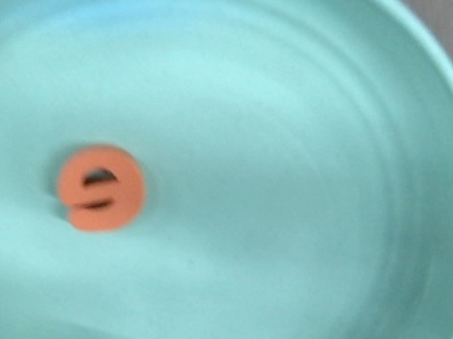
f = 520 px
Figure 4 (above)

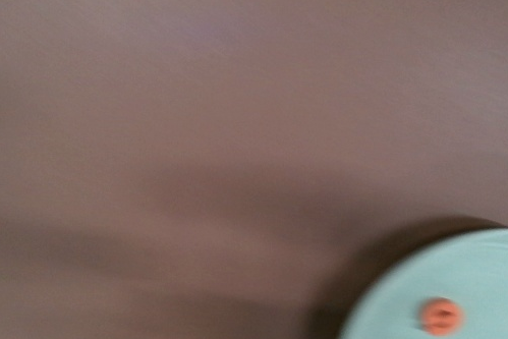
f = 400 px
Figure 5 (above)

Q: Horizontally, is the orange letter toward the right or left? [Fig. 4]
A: left
